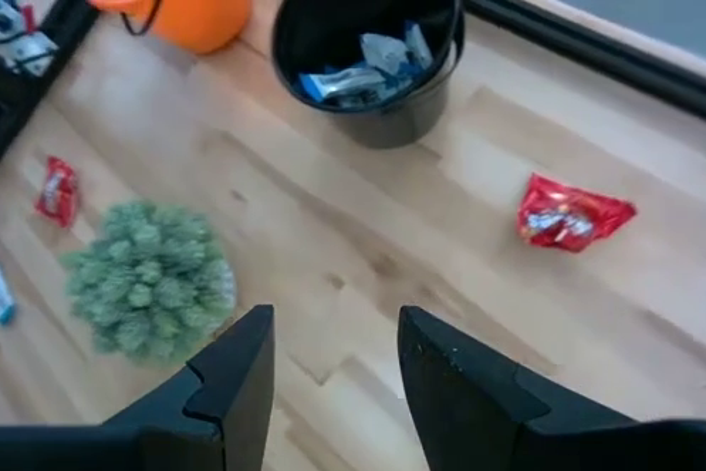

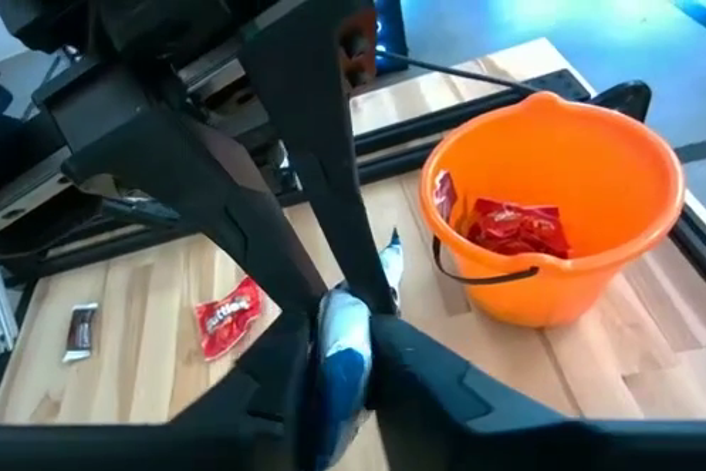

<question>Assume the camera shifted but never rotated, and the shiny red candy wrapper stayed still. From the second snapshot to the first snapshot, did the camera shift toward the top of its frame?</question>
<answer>no</answer>
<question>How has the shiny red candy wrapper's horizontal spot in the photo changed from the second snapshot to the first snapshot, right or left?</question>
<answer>right</answer>
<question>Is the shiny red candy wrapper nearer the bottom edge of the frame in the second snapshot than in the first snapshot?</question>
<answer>yes</answer>
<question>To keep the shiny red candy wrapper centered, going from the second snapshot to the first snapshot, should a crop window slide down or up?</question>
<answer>up</answer>
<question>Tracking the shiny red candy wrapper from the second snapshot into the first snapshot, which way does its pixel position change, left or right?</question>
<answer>right</answer>
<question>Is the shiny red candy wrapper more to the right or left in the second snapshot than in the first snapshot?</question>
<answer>left</answer>
